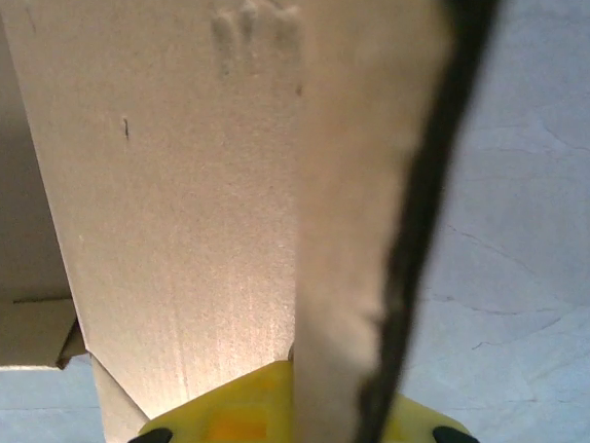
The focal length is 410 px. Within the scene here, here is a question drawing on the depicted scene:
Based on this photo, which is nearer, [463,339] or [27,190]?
[27,190]

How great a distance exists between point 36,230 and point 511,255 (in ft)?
1.03

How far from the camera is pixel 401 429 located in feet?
0.21

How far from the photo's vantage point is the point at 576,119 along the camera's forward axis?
10.24 inches

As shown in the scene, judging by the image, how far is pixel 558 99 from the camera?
0.26 meters

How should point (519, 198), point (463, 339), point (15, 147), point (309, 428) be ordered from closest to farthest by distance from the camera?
point (309, 428)
point (15, 147)
point (519, 198)
point (463, 339)

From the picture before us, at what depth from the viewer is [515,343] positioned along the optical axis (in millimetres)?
299

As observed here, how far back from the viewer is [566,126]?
0.855 feet

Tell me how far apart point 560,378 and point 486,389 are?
6.0cm

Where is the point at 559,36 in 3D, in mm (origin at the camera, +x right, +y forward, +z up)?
(161, 247, 113)

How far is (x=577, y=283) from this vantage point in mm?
289

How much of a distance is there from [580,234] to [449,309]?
104 mm

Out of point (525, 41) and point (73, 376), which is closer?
point (525, 41)

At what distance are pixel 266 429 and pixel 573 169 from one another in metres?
0.28

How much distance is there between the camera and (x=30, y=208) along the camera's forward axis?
248mm

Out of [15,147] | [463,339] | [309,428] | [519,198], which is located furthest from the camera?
[463,339]

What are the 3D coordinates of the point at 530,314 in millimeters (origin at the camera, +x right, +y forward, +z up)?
(174, 294, -68)

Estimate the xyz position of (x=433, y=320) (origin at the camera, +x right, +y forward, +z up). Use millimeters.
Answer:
(99, 288, -71)

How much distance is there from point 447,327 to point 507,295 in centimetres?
4.8

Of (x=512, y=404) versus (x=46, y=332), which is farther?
(x=512, y=404)

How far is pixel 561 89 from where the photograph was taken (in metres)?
0.25

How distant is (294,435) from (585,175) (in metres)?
0.29

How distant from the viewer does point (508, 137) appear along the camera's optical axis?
0.850ft
